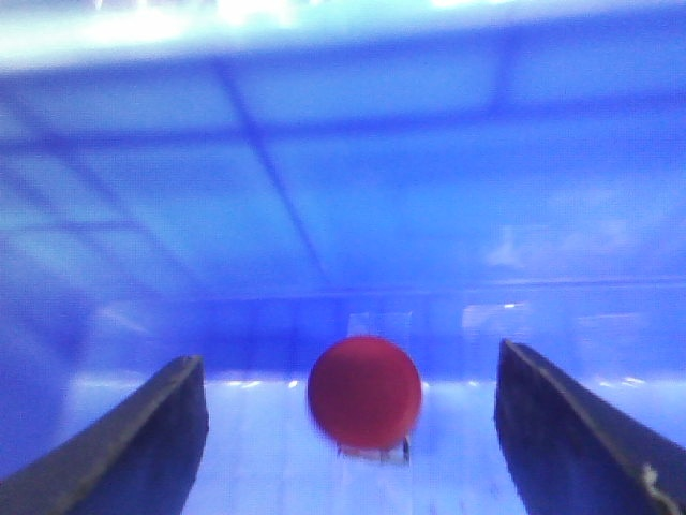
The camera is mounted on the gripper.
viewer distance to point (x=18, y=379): 0.236m
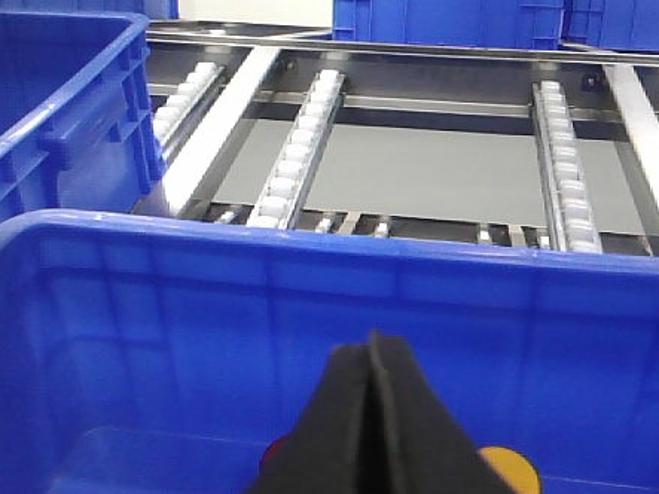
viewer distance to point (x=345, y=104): 1.016m
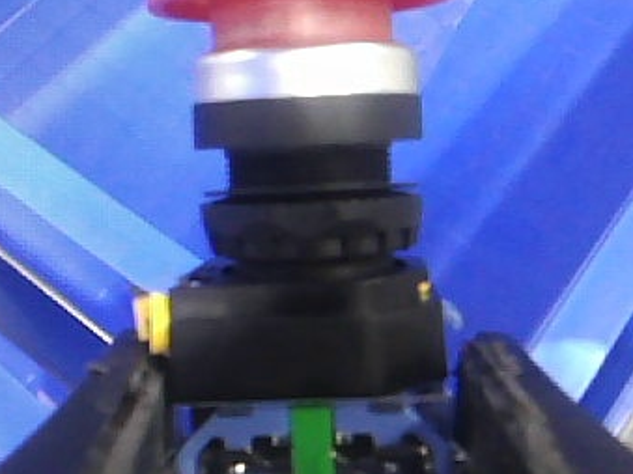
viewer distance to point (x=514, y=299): 0.412m
